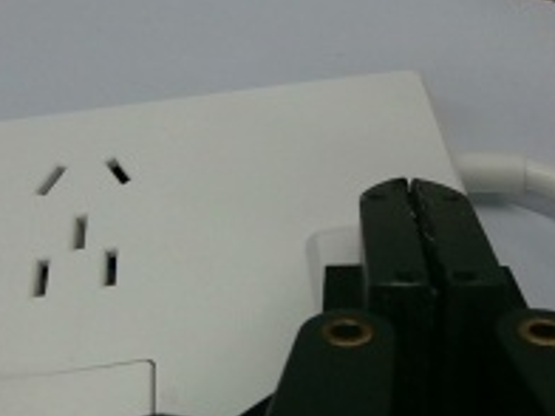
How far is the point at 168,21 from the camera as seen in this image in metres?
0.198

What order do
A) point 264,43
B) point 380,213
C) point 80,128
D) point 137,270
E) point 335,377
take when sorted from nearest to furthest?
point 335,377 < point 380,213 < point 137,270 < point 80,128 < point 264,43

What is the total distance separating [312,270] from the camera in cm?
11.0

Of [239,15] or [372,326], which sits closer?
[372,326]

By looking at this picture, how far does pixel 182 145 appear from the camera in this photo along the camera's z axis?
133 mm

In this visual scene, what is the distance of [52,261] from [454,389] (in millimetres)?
78

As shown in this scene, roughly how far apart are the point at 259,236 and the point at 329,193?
16 millimetres

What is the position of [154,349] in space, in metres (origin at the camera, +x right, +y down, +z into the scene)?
(-0.020, 0.024, 0.107)

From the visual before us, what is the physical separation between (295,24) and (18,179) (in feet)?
0.322

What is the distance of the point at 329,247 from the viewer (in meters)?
0.110

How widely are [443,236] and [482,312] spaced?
0.014m

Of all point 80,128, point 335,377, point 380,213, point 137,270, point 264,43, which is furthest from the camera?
point 264,43

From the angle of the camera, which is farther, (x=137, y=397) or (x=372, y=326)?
(x=137, y=397)

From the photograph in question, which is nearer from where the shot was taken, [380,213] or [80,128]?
[380,213]

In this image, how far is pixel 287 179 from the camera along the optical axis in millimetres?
125

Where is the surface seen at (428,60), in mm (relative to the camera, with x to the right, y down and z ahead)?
(45, -44, 177)

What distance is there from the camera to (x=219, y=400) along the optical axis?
10.0 centimetres

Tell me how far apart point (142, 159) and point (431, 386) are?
0.261 ft

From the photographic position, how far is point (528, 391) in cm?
5.9

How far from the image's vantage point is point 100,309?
0.370ft

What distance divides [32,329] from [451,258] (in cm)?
7.4

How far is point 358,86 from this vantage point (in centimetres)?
13.9

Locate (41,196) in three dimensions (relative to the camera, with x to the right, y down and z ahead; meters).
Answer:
(-0.046, -0.002, 0.129)
